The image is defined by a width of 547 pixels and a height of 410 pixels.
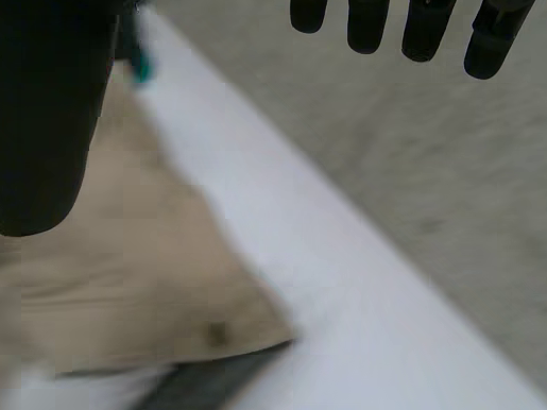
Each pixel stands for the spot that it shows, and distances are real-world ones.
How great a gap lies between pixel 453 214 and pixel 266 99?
0.399m

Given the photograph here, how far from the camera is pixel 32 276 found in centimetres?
29.9

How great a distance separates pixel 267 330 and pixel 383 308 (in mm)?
234

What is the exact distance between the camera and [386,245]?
0.677m

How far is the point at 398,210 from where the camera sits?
2.248ft

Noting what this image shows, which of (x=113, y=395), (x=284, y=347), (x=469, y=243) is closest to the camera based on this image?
(x=113, y=395)

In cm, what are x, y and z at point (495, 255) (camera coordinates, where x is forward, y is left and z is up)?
(61.0, -33.1, -7.5)

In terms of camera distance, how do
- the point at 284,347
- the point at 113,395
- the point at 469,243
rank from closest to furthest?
the point at 113,395
the point at 284,347
the point at 469,243

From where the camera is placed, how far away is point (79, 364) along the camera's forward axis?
27.6 centimetres

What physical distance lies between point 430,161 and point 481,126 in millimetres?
89

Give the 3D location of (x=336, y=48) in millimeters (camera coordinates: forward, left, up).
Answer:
(704, -107, 267)

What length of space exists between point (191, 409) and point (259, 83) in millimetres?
633

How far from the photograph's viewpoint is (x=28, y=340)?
27.2 cm

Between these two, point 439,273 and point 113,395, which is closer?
point 113,395

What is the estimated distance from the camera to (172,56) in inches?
30.24

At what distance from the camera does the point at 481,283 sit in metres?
0.628

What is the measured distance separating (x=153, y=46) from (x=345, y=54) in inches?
13.60

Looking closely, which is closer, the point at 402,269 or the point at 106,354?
the point at 106,354

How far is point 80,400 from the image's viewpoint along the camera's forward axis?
0.262 meters

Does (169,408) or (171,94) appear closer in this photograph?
(169,408)

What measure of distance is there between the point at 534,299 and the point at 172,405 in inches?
21.19

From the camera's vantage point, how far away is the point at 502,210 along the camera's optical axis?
0.595 meters

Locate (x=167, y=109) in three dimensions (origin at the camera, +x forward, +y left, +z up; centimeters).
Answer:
(62.4, 15.7, 14.1)
